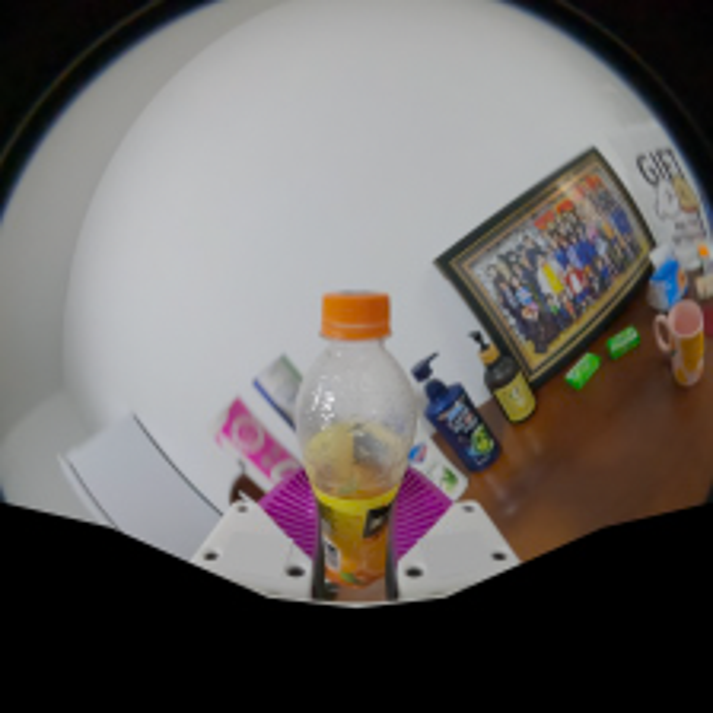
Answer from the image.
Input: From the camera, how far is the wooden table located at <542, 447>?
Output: Around 0.385 meters.
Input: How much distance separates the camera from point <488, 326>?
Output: Around 0.510 meters.
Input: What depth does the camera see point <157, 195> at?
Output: Maybe 0.629 meters.
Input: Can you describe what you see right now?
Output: A gripper with purple ridged pads holds a partly filled drink bottle in front of a white wall, with pump bottles, a mug, small green packets and a framed group photo off to the right.
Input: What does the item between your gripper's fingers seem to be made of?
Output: It seems to be made of clear plastic.
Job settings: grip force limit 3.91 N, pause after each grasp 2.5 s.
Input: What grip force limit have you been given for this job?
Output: The grip force limit is 3.91 N.
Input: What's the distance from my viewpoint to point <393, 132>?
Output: Depth: 0.491 meters.
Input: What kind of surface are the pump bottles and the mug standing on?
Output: A brown wooden tabletop
